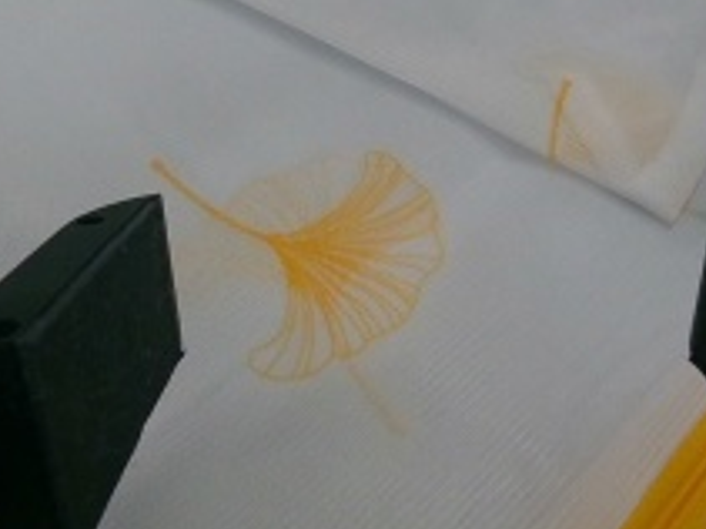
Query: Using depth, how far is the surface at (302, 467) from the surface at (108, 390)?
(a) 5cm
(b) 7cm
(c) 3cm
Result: a
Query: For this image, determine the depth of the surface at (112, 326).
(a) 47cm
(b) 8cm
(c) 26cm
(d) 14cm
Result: b
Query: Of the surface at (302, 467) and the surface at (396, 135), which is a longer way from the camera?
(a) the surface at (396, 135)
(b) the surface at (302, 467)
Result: a
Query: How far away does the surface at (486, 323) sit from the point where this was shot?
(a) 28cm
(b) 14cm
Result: b
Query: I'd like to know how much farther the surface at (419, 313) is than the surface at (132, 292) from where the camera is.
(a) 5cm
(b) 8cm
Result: a
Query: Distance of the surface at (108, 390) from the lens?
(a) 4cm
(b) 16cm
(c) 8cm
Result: c
